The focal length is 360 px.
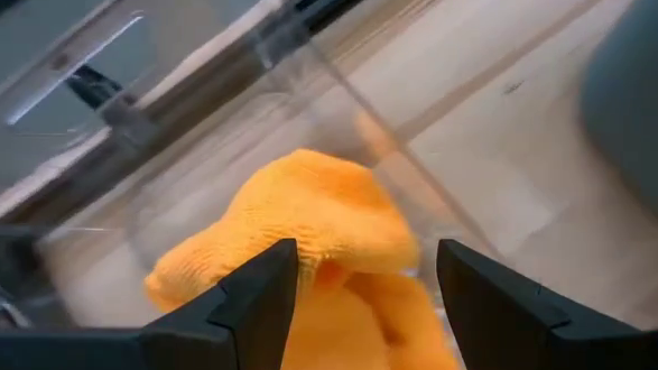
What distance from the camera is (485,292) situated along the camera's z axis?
76 mm

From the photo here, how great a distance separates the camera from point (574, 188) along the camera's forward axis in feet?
0.69

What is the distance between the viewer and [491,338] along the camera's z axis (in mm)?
74

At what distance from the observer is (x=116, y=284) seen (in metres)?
0.25

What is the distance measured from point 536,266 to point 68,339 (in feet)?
0.77

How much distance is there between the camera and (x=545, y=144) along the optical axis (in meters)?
0.22

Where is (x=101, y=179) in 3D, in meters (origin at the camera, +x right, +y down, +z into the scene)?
(-0.151, -0.003, 0.243)

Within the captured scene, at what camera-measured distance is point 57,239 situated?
0.26 metres

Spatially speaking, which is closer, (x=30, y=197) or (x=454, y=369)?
(x=454, y=369)

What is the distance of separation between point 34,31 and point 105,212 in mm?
157

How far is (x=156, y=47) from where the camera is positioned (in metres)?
0.26

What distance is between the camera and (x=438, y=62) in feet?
0.78

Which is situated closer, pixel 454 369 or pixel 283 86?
pixel 454 369

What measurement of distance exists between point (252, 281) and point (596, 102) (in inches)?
8.15

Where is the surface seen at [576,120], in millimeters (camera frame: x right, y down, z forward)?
(149, -39, 214)

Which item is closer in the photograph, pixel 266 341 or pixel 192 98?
pixel 266 341

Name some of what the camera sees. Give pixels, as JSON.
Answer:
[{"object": "orange towel", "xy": [314, 214]}]

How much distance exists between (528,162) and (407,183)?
0.242ft
